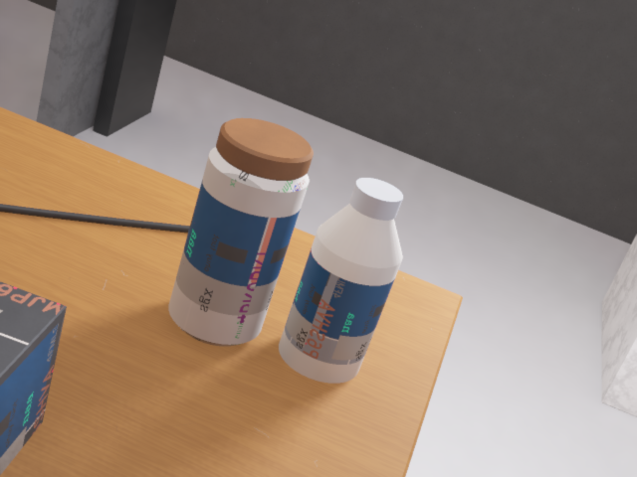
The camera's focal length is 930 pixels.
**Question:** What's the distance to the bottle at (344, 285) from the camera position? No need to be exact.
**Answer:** 56 centimetres

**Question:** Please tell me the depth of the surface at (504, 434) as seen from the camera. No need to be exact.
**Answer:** 178 centimetres

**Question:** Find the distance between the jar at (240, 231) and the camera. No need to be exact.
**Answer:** 55 centimetres

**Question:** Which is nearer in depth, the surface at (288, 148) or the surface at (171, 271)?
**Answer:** The surface at (288, 148)

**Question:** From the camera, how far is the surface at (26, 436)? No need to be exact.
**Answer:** 47 centimetres

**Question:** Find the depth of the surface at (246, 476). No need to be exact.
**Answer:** 50 centimetres

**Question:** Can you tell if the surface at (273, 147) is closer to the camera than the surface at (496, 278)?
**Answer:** Yes

